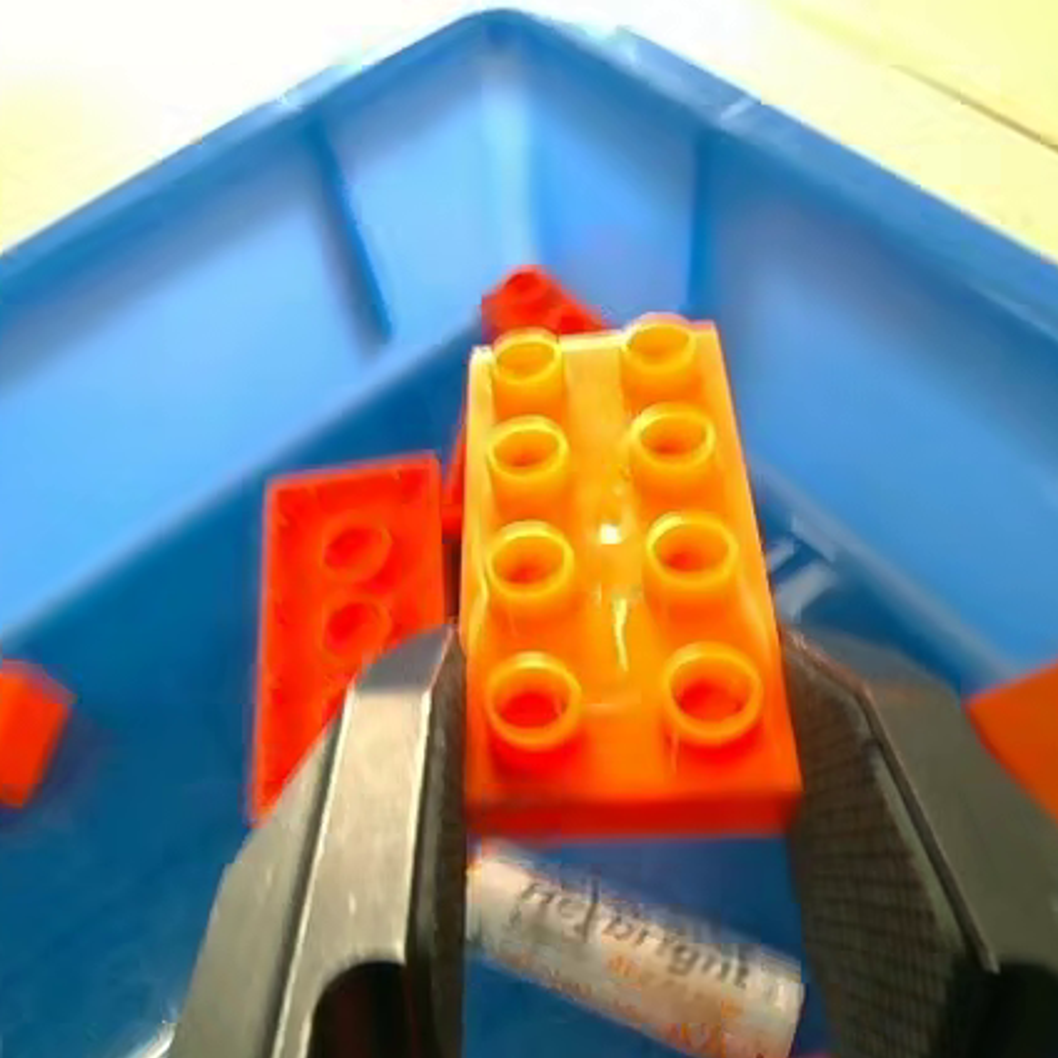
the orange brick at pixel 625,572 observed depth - 9.6 centimeters.
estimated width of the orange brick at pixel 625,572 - 2.9 centimeters.
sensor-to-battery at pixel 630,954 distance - 12.6 centimeters.
